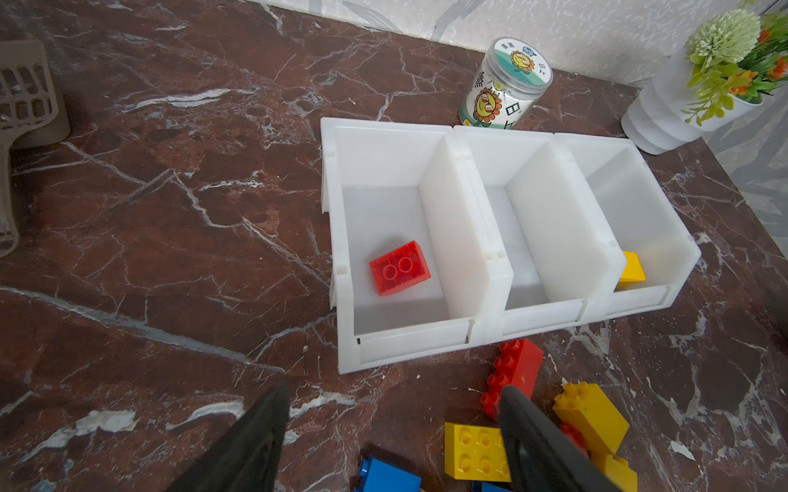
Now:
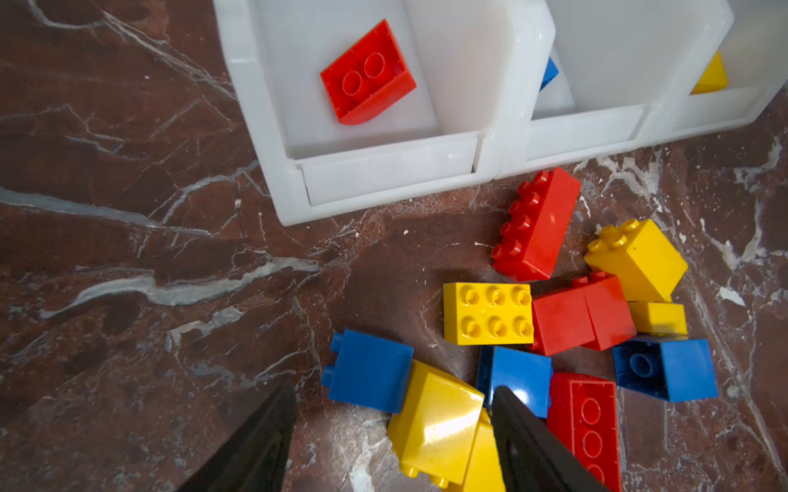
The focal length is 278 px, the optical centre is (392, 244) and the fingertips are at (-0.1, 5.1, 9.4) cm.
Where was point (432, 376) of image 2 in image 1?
out of view
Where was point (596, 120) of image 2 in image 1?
[549, 309]
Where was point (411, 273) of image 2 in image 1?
[420, 411]
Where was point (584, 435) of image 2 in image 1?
out of view
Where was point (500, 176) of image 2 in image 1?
[485, 344]
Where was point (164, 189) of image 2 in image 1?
[259, 336]
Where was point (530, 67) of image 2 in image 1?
[500, 290]
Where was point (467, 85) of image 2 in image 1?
[463, 285]
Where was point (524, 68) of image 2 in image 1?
[496, 290]
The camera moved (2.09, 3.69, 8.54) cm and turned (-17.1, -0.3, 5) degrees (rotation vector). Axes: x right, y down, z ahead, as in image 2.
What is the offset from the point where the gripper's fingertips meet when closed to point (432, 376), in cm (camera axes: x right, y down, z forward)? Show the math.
In image 1: out of view, so can't triangulate
Depth ≈ 13.4 cm
Right of the camera ≈ 1.9 cm
Down from the camera ≈ 6.0 cm
Offset = (right, down, depth) - fingertips = (1.9, 6.0, 13.4) - (-0.1, 5.1, 9.4) = (2.0, 0.9, 4.0) cm
Between the fingers? no
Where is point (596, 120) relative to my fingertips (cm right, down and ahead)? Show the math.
In image 1: (549, 309)
Lens distortion: small, but non-square pixels can throw off triangulation
Depth ≈ 16.6 cm
Right of the camera ≈ 12.2 cm
Down from the camera ≈ -7.0 cm
Offset = (right, down, depth) - fingertips = (12.2, -7.0, 16.6) - (-0.1, 5.1, 9.4) = (12.3, -12.1, 7.2) cm
Between the fingers? no
